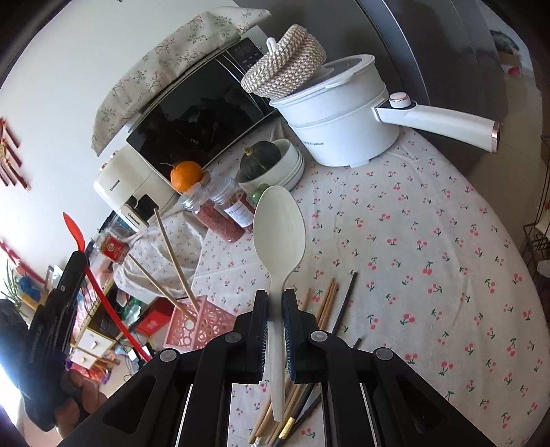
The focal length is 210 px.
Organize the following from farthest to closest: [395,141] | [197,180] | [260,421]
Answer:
[197,180], [395,141], [260,421]

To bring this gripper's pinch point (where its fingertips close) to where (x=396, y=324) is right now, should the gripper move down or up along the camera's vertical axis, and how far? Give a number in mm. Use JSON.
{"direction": "down", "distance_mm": 54}

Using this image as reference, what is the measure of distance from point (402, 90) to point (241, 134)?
0.455m

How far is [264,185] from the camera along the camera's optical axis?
0.409 meters

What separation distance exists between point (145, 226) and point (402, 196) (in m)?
0.694

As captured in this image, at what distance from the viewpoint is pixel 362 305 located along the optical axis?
0.761 ft

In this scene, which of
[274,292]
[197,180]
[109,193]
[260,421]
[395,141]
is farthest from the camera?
[109,193]

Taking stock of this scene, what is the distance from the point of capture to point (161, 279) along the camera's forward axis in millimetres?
716

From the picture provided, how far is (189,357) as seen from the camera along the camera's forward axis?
0.230ft

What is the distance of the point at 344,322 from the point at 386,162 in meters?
0.294

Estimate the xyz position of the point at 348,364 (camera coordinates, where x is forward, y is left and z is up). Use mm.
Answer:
(61, -25, -42)

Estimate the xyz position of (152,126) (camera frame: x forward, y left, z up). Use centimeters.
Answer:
(43.9, 33.8, 31.3)

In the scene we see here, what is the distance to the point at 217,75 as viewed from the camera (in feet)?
1.371

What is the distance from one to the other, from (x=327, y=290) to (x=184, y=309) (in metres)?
0.205

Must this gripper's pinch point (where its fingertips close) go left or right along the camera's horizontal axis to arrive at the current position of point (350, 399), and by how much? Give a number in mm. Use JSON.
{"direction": "right", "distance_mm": 20}

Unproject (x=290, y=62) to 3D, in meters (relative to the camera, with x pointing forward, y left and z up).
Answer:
(0.248, -0.022, 0.287)

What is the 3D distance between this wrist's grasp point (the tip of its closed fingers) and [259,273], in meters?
0.242

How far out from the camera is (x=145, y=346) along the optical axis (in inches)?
30.64

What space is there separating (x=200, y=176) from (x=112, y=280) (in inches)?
26.60

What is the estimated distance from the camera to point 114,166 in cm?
50.4

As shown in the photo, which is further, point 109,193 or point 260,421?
point 109,193

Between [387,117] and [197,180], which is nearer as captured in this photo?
[387,117]

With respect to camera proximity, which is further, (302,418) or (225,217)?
(225,217)

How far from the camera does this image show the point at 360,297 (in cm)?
24.0

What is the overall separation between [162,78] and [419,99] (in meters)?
0.621

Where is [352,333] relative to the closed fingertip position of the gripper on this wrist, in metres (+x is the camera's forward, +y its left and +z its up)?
(0.090, -0.087, -0.069)

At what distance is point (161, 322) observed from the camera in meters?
0.997
